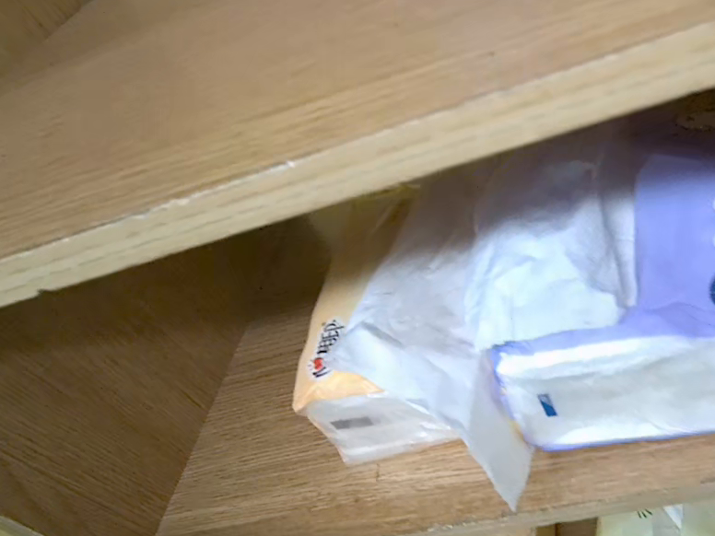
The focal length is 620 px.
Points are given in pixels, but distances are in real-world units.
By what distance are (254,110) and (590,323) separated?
108 millimetres

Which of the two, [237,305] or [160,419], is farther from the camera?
[237,305]

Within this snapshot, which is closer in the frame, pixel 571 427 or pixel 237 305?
pixel 571 427

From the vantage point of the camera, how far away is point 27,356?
1.071 feet

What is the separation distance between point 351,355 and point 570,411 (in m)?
0.08

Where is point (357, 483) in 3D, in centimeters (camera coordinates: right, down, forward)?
(0.0, 9.1, 28.8)

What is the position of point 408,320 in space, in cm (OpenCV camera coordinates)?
(2.0, 1.8, 24.4)

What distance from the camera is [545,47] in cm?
13.2

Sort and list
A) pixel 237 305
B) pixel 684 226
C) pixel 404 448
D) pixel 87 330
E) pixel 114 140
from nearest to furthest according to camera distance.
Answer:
1. pixel 684 226
2. pixel 114 140
3. pixel 404 448
4. pixel 87 330
5. pixel 237 305

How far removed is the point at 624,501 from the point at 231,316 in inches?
10.87

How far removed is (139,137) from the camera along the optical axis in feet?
0.68

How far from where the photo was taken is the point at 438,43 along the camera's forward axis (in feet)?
0.52

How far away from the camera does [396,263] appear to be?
0.27m

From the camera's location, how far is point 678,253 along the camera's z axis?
0.19 metres

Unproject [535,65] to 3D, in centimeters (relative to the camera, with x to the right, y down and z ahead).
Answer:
(3.6, -3.8, 12.8)

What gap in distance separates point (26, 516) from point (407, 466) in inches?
6.01

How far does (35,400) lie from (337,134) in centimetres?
23.0

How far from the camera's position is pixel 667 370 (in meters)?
0.18

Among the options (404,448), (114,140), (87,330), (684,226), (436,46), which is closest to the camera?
(436,46)

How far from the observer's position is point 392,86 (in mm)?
154

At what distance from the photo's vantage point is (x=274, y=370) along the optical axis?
0.38m

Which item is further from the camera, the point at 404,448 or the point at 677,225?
the point at 404,448

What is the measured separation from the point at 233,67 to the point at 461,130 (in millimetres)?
102
